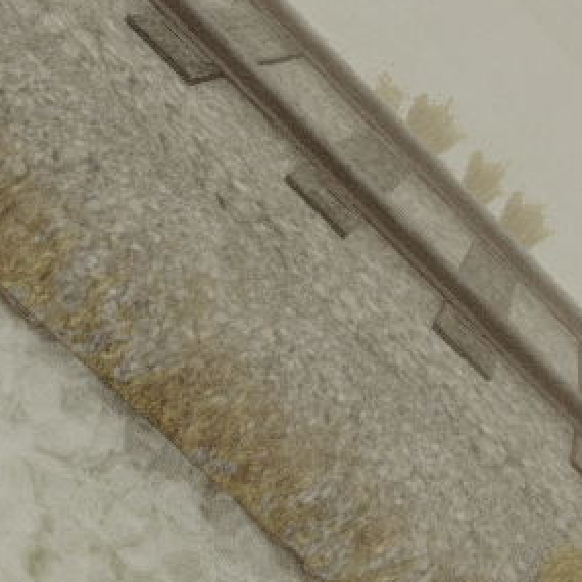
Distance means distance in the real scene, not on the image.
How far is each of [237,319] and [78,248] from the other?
35.5 inches

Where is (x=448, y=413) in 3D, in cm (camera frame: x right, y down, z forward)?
(103, 82, 420)

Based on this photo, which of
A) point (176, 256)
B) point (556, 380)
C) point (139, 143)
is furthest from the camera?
point (556, 380)

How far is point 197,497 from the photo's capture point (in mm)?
3429

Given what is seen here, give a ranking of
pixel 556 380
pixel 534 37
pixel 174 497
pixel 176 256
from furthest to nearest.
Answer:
1. pixel 534 37
2. pixel 556 380
3. pixel 176 256
4. pixel 174 497

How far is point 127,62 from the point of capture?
4.40m

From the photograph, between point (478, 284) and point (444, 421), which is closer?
point (444, 421)

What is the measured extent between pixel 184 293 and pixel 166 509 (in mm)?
1176

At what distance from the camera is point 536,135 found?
1835 centimetres

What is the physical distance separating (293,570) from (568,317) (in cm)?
401

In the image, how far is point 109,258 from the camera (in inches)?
138

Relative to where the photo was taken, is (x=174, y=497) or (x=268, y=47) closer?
(x=174, y=497)

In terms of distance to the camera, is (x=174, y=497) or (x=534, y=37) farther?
(x=534, y=37)

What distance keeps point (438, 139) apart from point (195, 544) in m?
5.87

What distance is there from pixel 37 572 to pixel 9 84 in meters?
2.57

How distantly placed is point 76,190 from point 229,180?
104cm

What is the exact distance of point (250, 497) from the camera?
344 centimetres

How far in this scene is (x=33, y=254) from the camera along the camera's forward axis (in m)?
3.49

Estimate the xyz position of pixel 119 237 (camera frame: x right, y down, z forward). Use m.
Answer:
(-0.90, -0.25, 3.58)

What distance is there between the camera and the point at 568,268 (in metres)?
12.7

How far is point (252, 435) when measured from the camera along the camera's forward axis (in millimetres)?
3438

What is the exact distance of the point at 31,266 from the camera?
3.49 meters
